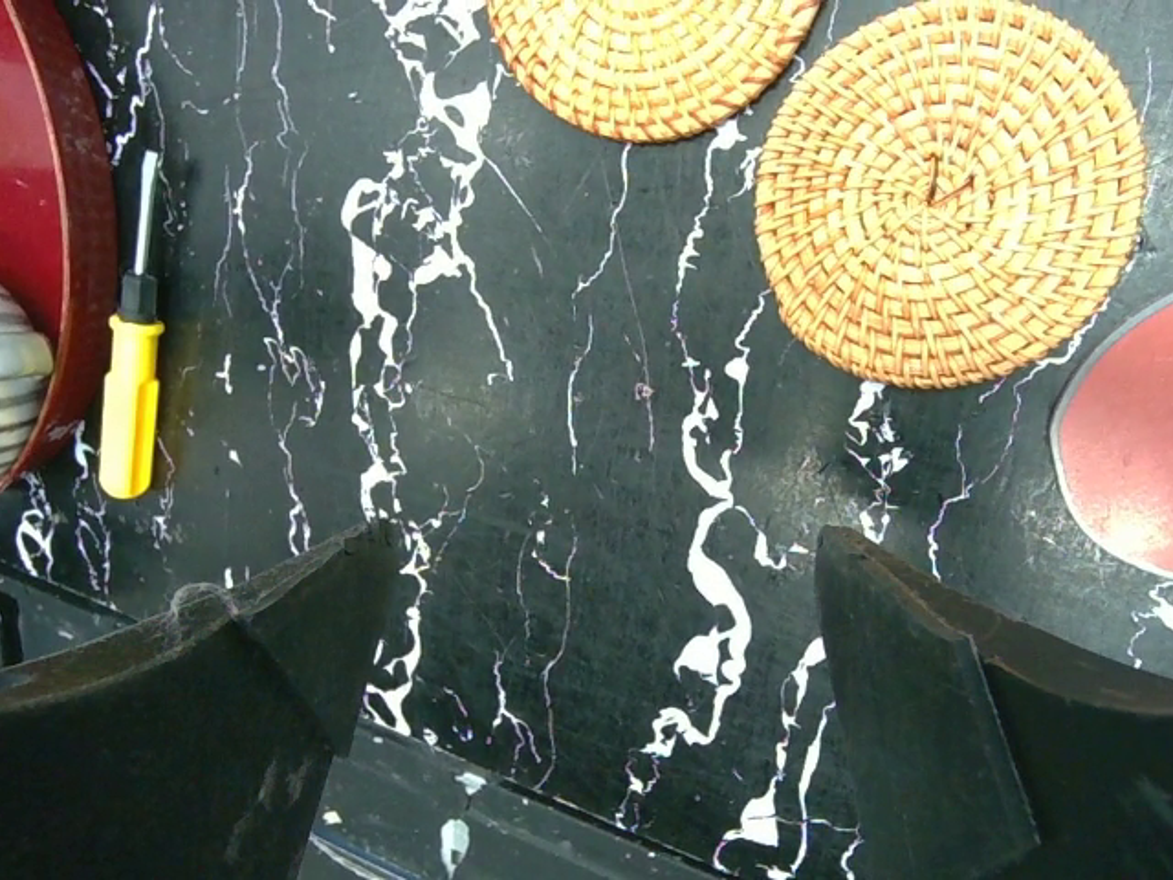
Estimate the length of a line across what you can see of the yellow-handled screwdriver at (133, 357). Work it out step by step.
True size ≈ 14.6 cm
Edges: (123, 498), (148, 150)
Size in pixels = sqrt((148 - 123)^2 + (498 - 150)^2) = 349 px
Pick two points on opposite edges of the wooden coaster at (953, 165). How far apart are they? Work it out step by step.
True size ≈ 9.6 cm
Edges: (757, 194), (1142, 194)
Size in pixels = 1142 - 757 = 385 px
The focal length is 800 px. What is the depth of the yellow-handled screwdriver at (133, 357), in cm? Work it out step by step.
Depth = focal length * true size / size in pixels = 800 * 14.6 / 349 = 33.5 cm
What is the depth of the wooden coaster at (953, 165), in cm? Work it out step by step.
Depth = focal length * true size / size in pixels = 800 * 9.6 / 385 = 19.9 cm
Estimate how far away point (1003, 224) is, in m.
0.204
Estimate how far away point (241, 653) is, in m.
0.093
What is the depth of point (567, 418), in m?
0.269
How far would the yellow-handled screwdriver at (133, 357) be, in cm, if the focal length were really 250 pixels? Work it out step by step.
Depth = focal length * true size / size in pixels = 250 * 14.6 / 349 = 10.5 cm
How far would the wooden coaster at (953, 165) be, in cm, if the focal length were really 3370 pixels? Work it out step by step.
Depth = focal length * true size / size in pixels = 3370 * 9.6 / 385 = 84.0 cm
